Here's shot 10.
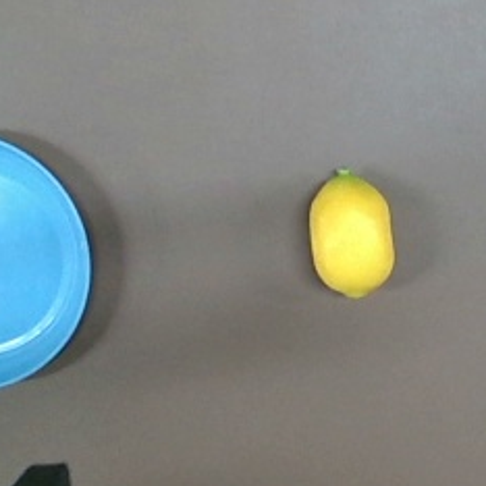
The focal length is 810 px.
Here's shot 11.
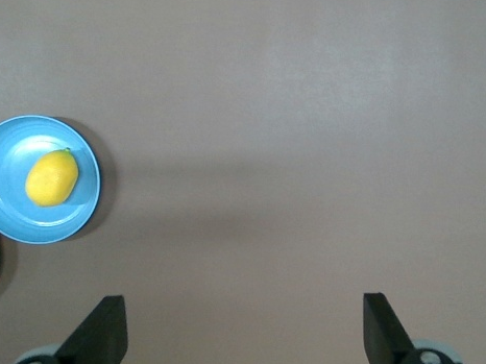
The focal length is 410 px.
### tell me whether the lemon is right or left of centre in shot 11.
left

